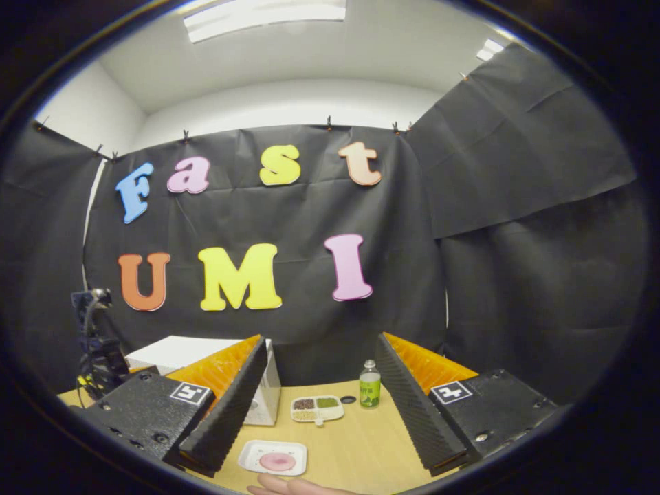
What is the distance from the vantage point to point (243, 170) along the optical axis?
0.95 metres

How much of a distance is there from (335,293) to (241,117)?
1.34 m

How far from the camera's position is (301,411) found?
0.51 m

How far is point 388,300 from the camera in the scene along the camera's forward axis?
35.82 inches

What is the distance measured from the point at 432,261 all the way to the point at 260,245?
30.42 inches

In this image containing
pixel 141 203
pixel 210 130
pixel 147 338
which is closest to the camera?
pixel 147 338

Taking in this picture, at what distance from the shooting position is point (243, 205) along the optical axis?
914mm

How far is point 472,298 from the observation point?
2.406 ft

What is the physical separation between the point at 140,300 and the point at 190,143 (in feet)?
3.25

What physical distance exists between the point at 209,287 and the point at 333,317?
1.757 feet

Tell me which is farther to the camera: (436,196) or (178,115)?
(178,115)

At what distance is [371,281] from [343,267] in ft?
0.46

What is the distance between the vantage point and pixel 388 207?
96.7 centimetres

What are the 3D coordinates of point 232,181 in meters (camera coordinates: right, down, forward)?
(-0.459, -0.358, 0.929)

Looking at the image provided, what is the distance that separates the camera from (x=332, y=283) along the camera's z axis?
886 millimetres

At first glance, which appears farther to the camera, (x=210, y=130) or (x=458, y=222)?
(x=210, y=130)

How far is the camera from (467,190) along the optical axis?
2.462 ft

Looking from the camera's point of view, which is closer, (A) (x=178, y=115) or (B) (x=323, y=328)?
(B) (x=323, y=328)

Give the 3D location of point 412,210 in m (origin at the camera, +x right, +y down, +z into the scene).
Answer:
(0.395, -0.198, 0.982)

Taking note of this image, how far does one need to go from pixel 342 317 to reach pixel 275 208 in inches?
23.52

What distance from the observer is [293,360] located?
0.79 meters

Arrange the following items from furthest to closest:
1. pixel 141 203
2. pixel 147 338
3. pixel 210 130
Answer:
pixel 210 130
pixel 141 203
pixel 147 338

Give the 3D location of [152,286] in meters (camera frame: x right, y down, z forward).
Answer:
(-0.792, 0.195, 0.734)
